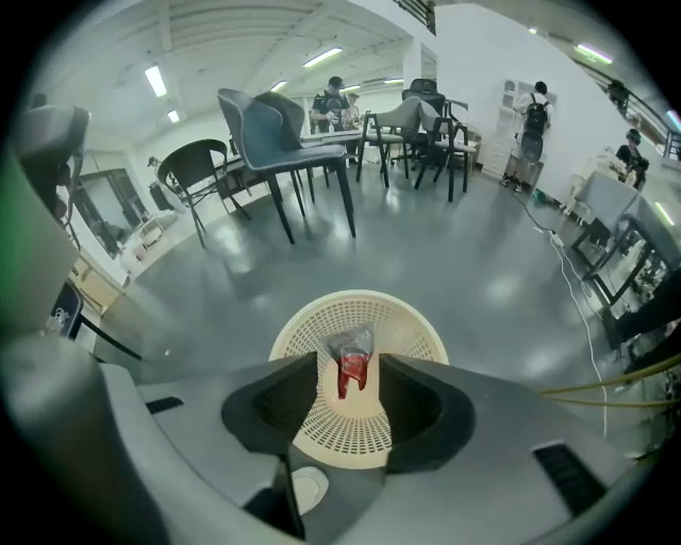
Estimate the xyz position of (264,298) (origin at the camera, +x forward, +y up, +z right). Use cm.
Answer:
(65.9, -10.7, -34.5)

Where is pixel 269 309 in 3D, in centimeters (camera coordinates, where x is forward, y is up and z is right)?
(62.3, -14.5, -30.3)

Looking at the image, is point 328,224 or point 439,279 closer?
point 439,279

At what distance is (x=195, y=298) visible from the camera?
69.0 cm

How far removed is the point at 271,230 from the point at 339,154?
0.706 meters

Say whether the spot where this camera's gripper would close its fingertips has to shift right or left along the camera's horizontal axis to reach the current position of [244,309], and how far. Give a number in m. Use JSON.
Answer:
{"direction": "left", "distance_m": 0.424}

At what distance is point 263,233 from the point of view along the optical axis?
102.6cm

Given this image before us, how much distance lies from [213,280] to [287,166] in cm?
72.9

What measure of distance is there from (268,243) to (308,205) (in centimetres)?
50.4

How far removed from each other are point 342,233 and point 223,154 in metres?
1.078

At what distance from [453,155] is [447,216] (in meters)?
0.500

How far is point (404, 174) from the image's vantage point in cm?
172.7

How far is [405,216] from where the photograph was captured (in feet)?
3.328

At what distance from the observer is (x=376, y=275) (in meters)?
0.695

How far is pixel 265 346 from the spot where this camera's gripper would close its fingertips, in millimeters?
536

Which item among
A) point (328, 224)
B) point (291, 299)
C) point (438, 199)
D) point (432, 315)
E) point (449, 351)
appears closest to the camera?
point (449, 351)

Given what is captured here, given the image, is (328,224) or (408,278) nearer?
(408,278)

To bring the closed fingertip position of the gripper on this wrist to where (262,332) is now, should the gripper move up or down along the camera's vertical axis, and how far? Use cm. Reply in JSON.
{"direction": "down", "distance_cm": 17.0}

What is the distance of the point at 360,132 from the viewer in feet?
5.999

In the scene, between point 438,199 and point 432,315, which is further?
point 438,199

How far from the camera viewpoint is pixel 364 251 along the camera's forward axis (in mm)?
803

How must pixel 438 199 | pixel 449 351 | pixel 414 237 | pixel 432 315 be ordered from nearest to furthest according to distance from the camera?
1. pixel 449 351
2. pixel 432 315
3. pixel 414 237
4. pixel 438 199

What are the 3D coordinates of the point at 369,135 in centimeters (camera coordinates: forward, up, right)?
(117.8, 125.1, 24.1)

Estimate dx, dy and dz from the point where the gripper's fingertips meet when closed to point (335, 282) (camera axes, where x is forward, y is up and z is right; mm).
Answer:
(580, 17, -25)

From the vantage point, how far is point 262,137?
0.635 meters

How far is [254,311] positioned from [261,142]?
0.834 m

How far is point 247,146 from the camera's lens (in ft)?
1.705
